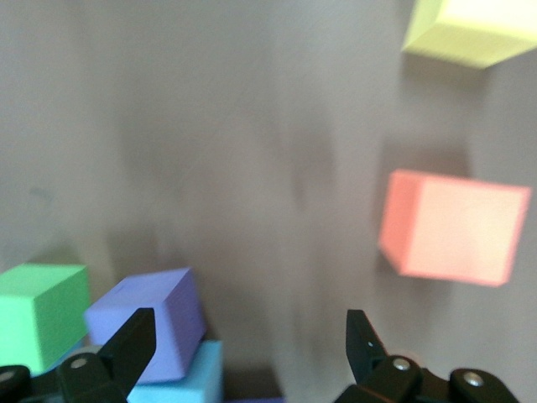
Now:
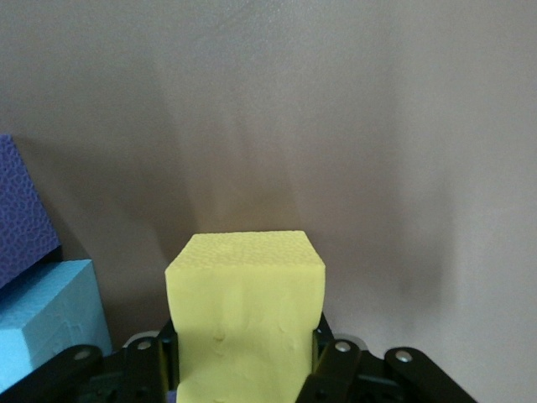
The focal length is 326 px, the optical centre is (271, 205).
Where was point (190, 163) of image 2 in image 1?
[288, 295]
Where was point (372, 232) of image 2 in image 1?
[401, 350]
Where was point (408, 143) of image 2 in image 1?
[429, 297]
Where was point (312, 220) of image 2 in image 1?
hidden
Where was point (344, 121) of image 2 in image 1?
[387, 280]
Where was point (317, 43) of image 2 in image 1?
[373, 236]
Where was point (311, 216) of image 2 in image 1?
hidden
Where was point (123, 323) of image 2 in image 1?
[232, 385]
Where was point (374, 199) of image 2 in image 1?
[404, 329]
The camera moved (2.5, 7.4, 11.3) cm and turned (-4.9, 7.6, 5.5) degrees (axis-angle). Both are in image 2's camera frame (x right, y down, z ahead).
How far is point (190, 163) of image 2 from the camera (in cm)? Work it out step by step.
Same point in image 1: (288, 295)
Lens distortion: small
Without the rotation = (288, 295) rotated by (4.9, -7.6, -5.5) degrees = (252, 266)
Disparity in y = 266 - 163 = 103 px
Pixels from centre = 266 - 205 = 61 px
Depth = (focal length × move down - pixels from centre × move ahead) / disparity = (326 × 7.4 - 61 × 11.3) / 103 = (2412.4 - 689.3) / 103 = 1723.1 / 103 = 16.7 cm
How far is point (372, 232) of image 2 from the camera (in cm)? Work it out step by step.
Same point in image 1: (401, 350)
Lens distortion: small
Without the rotation = (401, 350) rotated by (4.9, -7.6, -5.5) degrees = (361, 302)
Disparity in y = 302 - 232 = 70 px
Pixels from centre = 302 - 205 = 97 px
Depth = (focal length × move down - pixels from centre × move ahead) / disparity = (326 × 7.4 - 97 × 11.3) / 70 = (2412.4 - 1096.1) / 70 = 1316.3 / 70 = 18.8 cm
